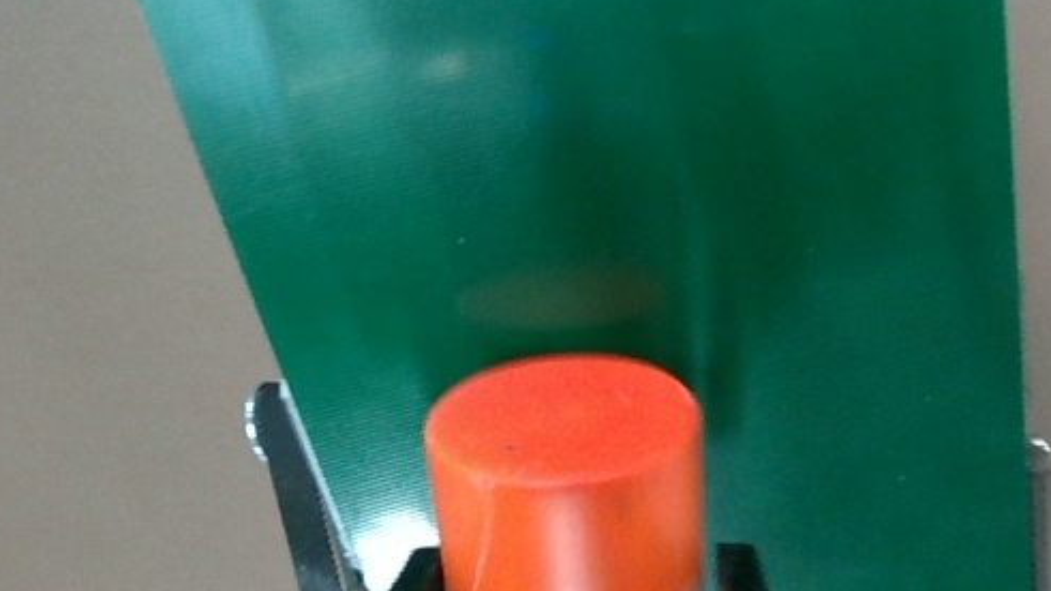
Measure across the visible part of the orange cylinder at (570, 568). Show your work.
True size ≈ 4.2 cm
Endpoints: (443, 570), (702, 566)
Size in the image = √((702 − 443)² + (570 − 566)²) = 259 px
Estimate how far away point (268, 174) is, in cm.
15.1
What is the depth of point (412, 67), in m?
0.147
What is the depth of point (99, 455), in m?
0.241
